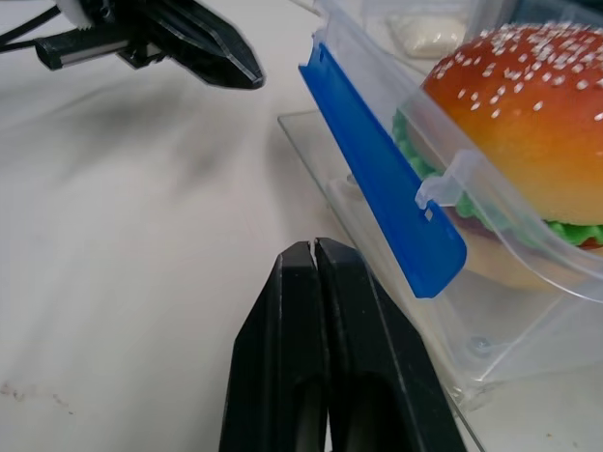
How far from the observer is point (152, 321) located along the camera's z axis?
0.169 m

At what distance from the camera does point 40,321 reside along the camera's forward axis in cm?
17.0

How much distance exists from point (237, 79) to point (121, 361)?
0.142 meters

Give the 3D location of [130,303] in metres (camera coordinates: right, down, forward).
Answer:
(-0.079, 0.036, 0.176)

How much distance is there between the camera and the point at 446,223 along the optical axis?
0.114 metres

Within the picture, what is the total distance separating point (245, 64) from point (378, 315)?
0.159m

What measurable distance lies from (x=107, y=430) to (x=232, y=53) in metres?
0.169

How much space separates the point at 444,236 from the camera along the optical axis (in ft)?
0.372

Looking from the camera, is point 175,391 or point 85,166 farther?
point 85,166

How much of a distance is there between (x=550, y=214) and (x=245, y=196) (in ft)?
0.509

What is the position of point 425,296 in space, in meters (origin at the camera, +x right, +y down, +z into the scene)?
(0.037, 0.021, 0.115)

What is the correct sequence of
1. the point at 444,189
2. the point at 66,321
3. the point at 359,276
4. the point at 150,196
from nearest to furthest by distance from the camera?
the point at 359,276 → the point at 444,189 → the point at 66,321 → the point at 150,196

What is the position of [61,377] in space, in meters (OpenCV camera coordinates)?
(-0.097, 0.061, 0.152)

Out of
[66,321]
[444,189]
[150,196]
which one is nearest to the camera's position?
[444,189]

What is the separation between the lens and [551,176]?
12.6 centimetres

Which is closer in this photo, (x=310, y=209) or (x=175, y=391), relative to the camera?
(x=175, y=391)

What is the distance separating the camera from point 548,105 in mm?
127

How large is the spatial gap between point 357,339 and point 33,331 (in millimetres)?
168

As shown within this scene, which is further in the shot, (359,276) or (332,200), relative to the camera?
(332,200)

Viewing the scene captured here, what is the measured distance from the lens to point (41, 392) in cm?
14.8

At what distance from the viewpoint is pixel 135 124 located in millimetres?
283

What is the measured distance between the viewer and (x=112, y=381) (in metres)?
0.151
